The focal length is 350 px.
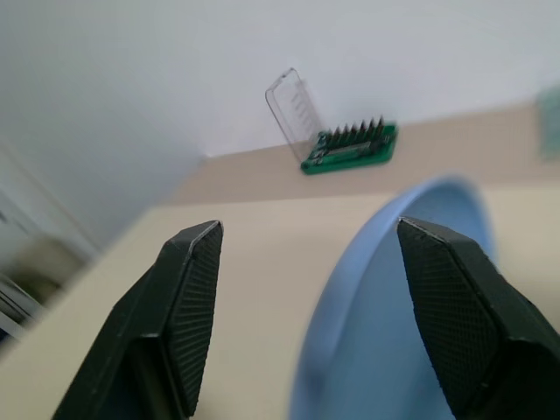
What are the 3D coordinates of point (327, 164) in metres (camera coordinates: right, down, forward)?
(0.092, -0.081, 0.616)

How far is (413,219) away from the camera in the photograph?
0.098 m

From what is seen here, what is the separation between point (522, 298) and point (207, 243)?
67 mm

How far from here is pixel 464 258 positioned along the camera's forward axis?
71 mm

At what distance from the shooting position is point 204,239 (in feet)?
0.273

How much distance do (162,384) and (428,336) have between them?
0.060 metres

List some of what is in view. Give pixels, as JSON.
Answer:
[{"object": "blue plate", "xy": [412, 306]}]

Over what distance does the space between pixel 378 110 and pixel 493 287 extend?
668mm

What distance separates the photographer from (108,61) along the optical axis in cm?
84.5

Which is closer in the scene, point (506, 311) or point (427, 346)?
point (506, 311)

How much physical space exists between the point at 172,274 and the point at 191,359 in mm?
17

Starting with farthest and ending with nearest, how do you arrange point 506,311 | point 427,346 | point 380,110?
point 380,110 > point 427,346 > point 506,311

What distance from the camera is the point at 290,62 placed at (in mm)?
679

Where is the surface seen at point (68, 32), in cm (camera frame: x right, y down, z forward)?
(-50.2, -43.2, 83.2)

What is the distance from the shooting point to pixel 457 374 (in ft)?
0.227

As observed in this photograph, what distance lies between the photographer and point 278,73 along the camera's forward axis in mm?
705

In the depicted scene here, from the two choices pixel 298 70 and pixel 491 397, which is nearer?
pixel 491 397

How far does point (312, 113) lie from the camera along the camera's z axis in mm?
732
